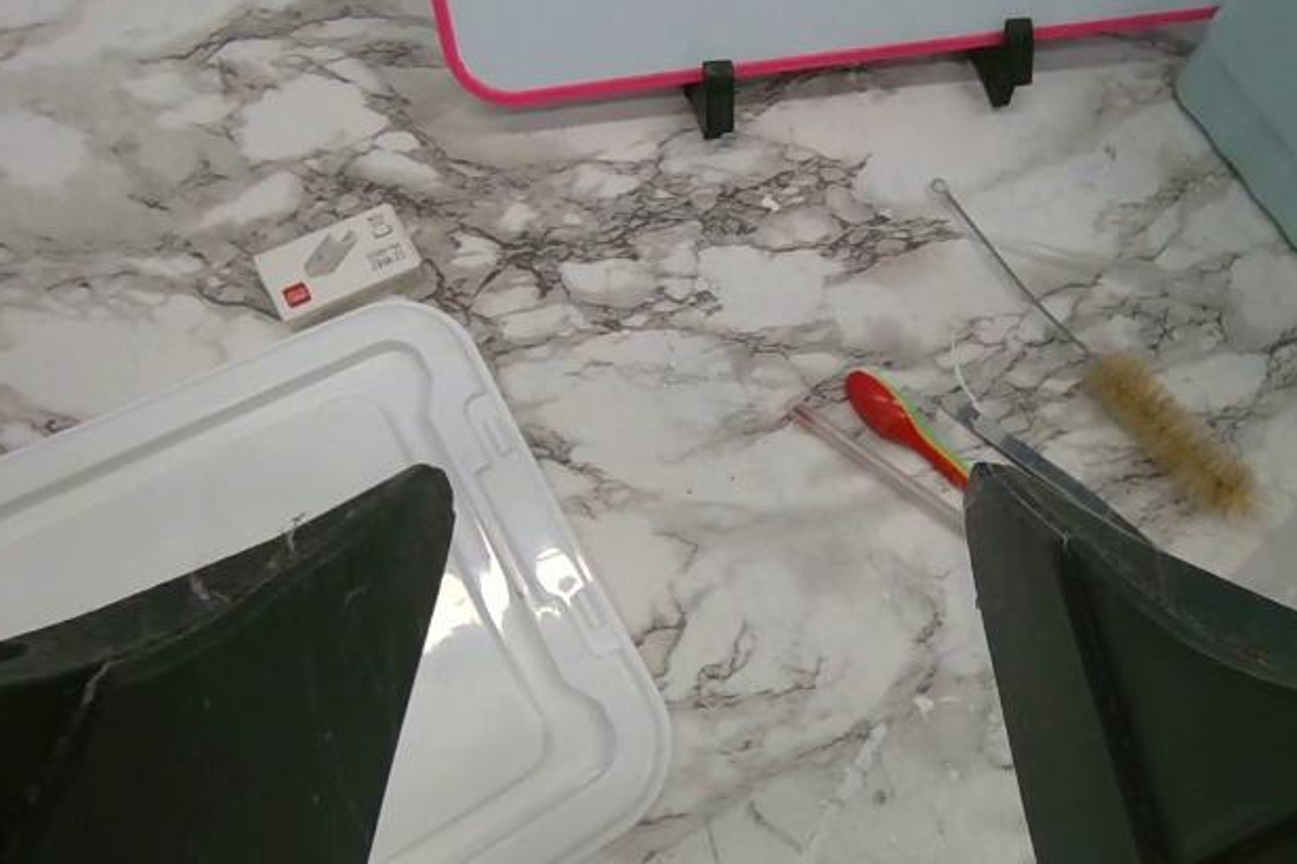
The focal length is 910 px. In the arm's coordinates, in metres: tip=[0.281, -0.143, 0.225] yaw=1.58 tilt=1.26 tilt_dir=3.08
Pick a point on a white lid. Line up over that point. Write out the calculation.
White lid: at (169, 484)
Going straight down, the gripper lands at: (624, 623)
Offset right in the picture ≈ -0.163 m
Offset up in the picture ≈ 0.045 m
Picture right, in the arm's axes = (cos(yaw), sin(yaw)) = (cos(1.58), sin(1.58)) = (-0.009, 1.000)
Picture up, in the arm's axes = (-sin(yaw), cos(yaw)) = (-1.000, -0.009)
Move = offset right * picture right + offset up * picture up = -0.163 * (-0.009, 1.000) + 0.045 * (-1.000, -0.009) = (-0.044, -0.163) m
Goal = tip + move = (0.281, -0.143) + (-0.044, -0.163) = (0.237, -0.306) m
Distance to move = sqrt((-0.044)^2 + (-0.163)^2) = 0.169 m
Lined up to begin with (within 0.02 m)? 0.169 >= 0.02, so no
